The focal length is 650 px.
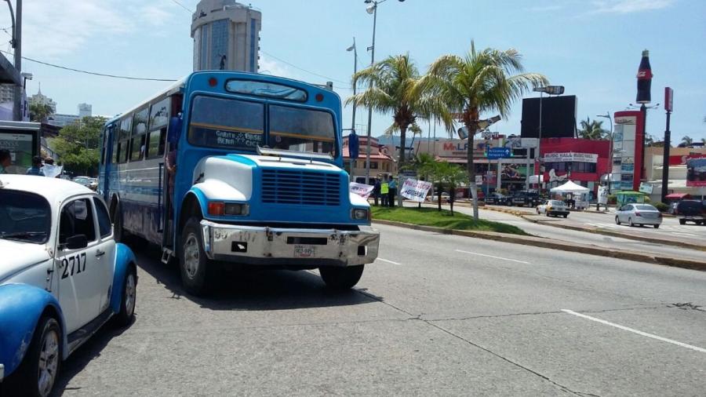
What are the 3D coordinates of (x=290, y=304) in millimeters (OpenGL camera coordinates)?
(-790, -1337, -8219)

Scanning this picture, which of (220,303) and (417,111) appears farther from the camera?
(417,111)

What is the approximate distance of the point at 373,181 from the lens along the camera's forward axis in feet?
190

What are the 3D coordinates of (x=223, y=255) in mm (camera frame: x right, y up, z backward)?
(-1520, -670, -7637)

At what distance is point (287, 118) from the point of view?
945cm

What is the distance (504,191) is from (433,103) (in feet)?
169

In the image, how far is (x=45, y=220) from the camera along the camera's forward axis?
5043 millimetres

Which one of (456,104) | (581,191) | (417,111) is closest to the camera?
(456,104)

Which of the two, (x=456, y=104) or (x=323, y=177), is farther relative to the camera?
(x=456, y=104)

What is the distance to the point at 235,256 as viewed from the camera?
7.66 m

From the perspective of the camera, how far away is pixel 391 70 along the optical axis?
111 feet

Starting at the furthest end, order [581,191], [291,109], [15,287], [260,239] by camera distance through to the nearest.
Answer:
[581,191]
[291,109]
[260,239]
[15,287]

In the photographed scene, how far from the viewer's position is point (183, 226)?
8773 millimetres

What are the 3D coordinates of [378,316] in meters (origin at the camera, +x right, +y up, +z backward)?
(0.30, -1.38, -7.59)

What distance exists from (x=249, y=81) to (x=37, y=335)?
5.68m

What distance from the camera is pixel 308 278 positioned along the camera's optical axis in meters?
10.6

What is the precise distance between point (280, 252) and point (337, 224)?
3.18ft

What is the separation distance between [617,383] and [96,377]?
13.8ft

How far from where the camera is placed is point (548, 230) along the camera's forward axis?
29.9m

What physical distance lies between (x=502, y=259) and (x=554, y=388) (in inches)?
371

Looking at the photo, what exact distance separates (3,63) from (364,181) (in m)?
38.6

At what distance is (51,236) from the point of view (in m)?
4.92

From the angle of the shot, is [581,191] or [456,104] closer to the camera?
[456,104]
